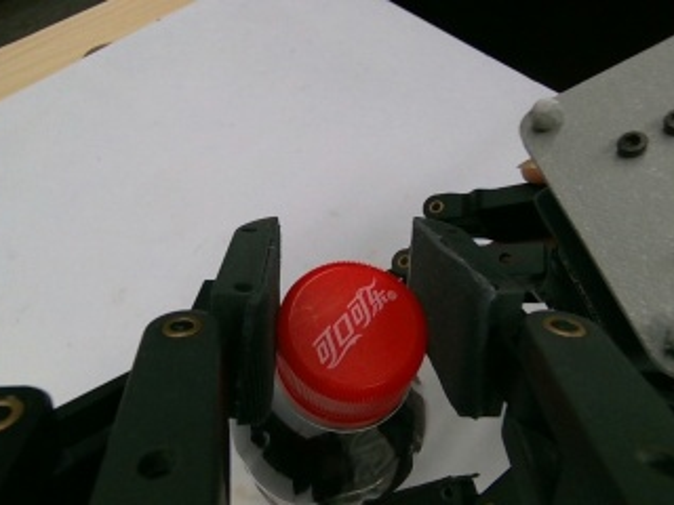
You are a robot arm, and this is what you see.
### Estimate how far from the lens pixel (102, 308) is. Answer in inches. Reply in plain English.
Pixel (102, 308) has a depth from the camera of 10.8in.

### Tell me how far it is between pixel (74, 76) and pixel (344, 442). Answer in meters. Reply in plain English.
distance from pixel (74, 76) to pixel (344, 442) is roughly 0.390m

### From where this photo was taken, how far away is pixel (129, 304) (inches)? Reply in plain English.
The estimated depth of pixel (129, 304) from the camera is 10.9in.

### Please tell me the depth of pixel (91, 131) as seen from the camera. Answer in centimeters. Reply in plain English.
Relative to the camera, pixel (91, 131) sits at a depth of 34.2cm.

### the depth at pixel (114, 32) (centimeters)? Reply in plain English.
The distance from the camera to pixel (114, 32) is 40.6cm.

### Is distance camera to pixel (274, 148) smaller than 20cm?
no

